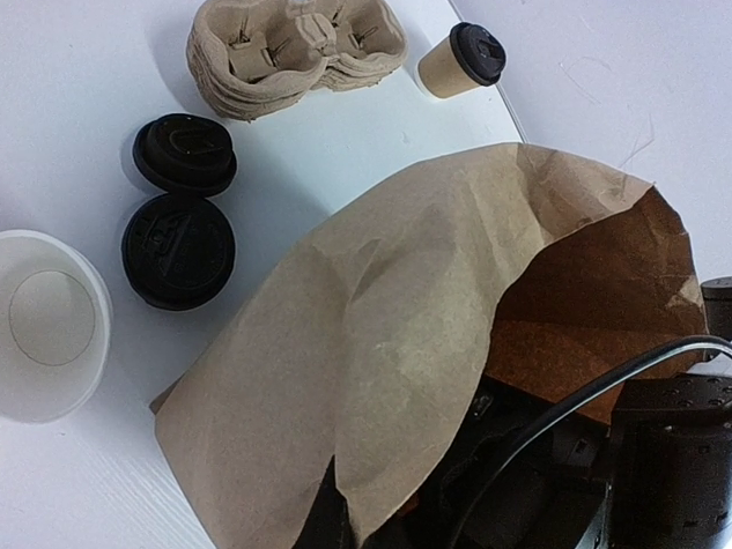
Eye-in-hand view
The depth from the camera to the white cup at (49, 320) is 199 mm.
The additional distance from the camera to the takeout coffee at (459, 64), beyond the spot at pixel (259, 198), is 64 mm.
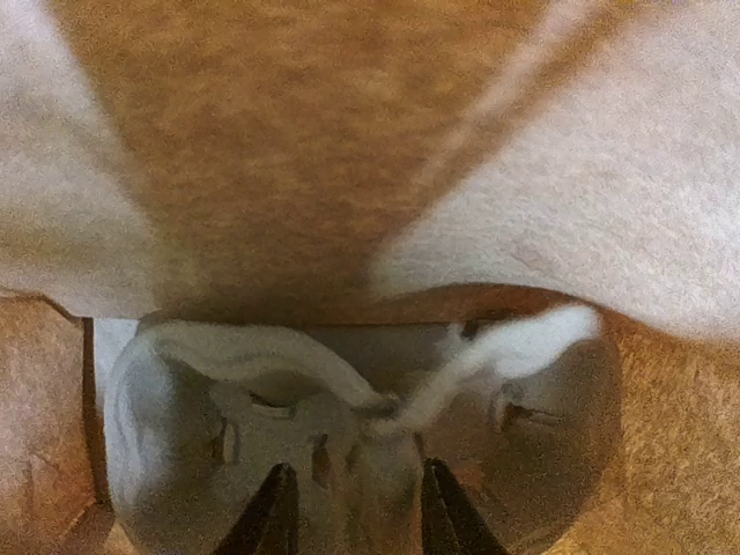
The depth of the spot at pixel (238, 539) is 60 mm.
